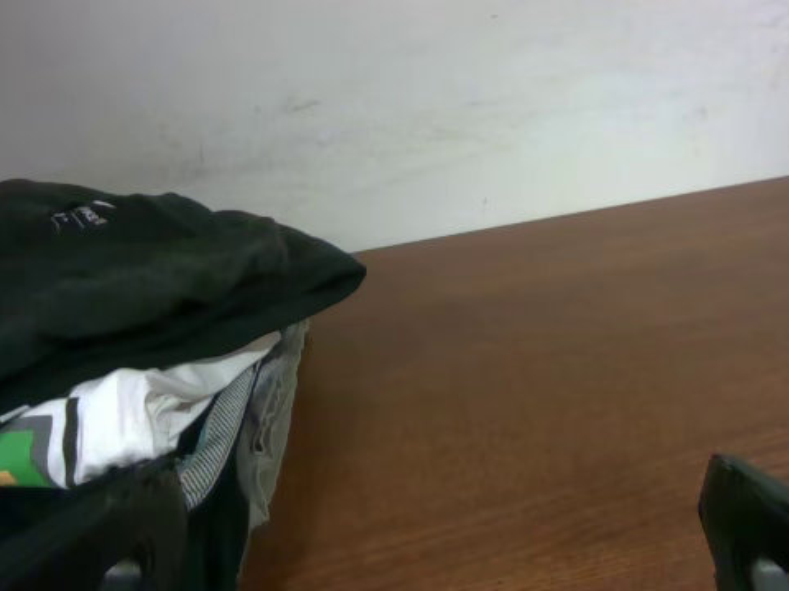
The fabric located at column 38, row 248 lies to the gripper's left.
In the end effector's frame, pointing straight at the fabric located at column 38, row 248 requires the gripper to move down.
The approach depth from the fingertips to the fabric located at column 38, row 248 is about 0.176 m.
